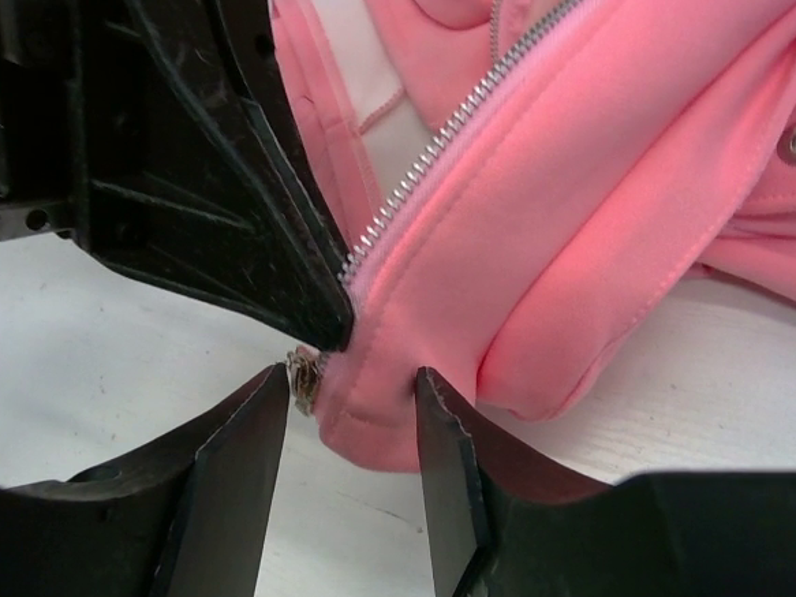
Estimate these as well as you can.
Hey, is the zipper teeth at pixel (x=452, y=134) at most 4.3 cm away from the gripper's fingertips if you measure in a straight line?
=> No
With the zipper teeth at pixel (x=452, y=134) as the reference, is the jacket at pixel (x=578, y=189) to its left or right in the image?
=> Right
